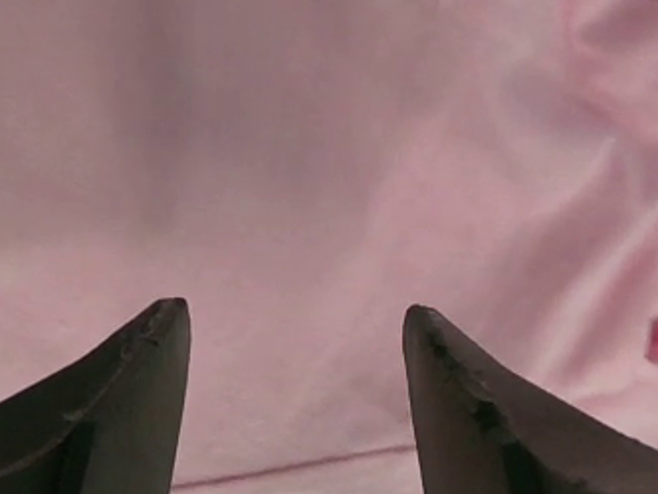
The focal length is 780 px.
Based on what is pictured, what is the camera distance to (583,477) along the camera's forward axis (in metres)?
0.069

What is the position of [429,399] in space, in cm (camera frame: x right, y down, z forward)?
(1.6, 2.5, 12.6)

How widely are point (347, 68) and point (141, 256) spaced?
2.53 inches

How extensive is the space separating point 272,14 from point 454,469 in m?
0.098

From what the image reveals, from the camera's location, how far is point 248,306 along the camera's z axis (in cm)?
19.2

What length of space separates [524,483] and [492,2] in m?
0.121

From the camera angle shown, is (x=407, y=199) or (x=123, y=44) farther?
(x=407, y=199)

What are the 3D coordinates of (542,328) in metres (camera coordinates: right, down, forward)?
(0.055, 0.021, 0.204)

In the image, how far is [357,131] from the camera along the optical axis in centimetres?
17.4

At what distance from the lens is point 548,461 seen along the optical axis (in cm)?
7.5

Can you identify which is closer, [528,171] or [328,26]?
[328,26]

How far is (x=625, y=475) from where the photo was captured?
0.233 feet

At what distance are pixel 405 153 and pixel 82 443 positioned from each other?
0.114m

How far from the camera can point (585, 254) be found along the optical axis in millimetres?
195

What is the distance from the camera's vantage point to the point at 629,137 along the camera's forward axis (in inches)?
7.31

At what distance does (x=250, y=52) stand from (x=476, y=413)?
97 mm

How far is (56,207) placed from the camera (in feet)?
0.552

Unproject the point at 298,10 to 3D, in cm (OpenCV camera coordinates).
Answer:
(-0.6, -4.9, 15.8)

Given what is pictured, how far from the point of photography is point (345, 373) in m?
0.209

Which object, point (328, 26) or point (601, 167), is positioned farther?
point (601, 167)

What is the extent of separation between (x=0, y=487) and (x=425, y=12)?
5.23 inches
